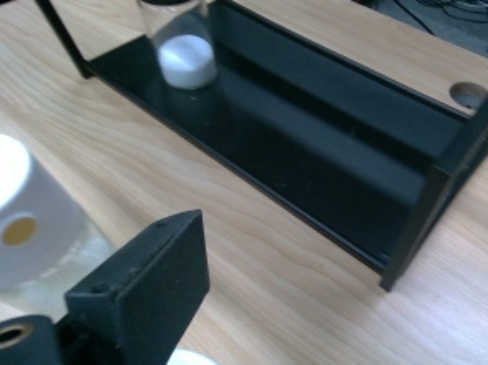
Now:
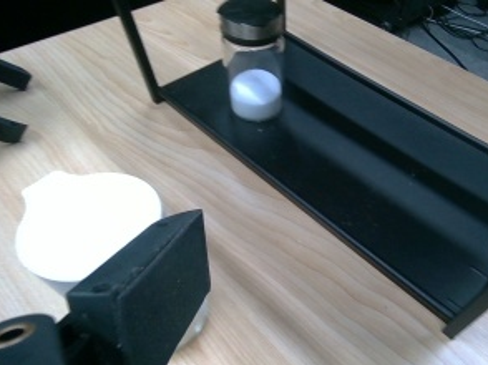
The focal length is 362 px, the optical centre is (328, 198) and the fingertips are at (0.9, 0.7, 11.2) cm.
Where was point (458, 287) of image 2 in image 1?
[396, 241]
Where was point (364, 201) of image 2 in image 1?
[300, 162]
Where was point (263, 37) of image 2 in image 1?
out of view
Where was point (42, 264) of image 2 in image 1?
out of view
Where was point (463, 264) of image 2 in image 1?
[401, 218]
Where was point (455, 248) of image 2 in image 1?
[393, 202]
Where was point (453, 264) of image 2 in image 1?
[390, 218]
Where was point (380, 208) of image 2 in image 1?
[317, 167]
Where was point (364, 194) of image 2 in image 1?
[300, 155]
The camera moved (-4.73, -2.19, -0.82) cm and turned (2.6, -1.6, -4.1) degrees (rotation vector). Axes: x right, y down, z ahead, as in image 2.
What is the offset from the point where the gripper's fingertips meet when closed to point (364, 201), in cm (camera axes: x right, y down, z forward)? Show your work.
Same point in image 1: (300, 162)
Lens distortion: small
Corrected for the turn = (300, 162) rotated by (-2.6, 1.6, 4.1) degrees = (312, 177)
Disparity in x = 312 - 364 = -52 px
Pixels from centre = 312 - 328 = -16 px
Depth = (focal length × move right - pixels from centre × move ahead) / disparity = (362 × (-4.73) - (-16) × (-0.82)) / (-52) = (-1712.26 - 13.12) / (-52) = -1725.38 / (-52) = 33.2 cm
Right of the camera = (x - centre x) × depth / focal length = (364 - 328) × 33.2 / 362 = 3.3 cm
Down from the camera = (y - centre y) × depth / focal length = (201 - 198) × 33.2 / 362 = 0.3 cm
From the fingertips = (right, down, depth) - fingertips = (3.3, 0.3, 33.2) - (0.9, 0.7, 11.2) = (2.4, -0.4, 22.0) cm
Between the fingers? no
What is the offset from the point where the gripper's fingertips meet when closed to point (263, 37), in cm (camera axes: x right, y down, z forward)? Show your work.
Same point in image 1: out of view, so can't triangulate
Depth by eye ≈ 31.4 cm
Right of the camera = (x - centre x) × depth / focal length = (263 - 328) × 31.4 / 362 = -5.6 cm
Down from the camera = (y - centre y) × depth / focal length = (37 - 198) × 31.4 / 362 = -14.0 cm
From the fingertips = (right, down, depth) - fingertips = (-5.6, -14.0, 31.4) - (0.9, 0.7, 11.2) = (-6.5, -14.7, 20.2) cm
Between the fingers? no
